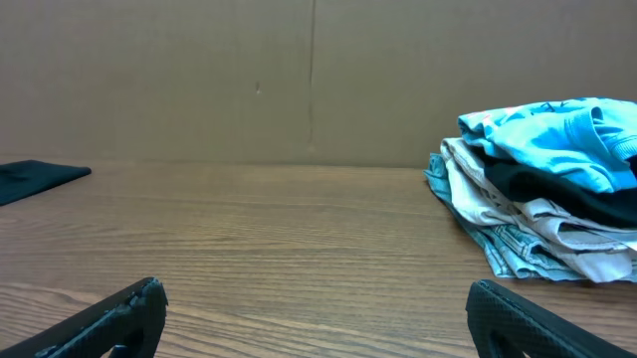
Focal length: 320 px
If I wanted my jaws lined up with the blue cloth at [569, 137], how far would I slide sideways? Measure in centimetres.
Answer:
right 24.2 centimeters
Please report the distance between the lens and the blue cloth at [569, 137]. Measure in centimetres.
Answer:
30.7 centimeters
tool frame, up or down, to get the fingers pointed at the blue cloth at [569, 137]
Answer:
down
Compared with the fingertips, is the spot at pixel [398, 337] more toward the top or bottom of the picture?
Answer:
bottom
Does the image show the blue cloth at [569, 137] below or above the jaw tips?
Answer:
above
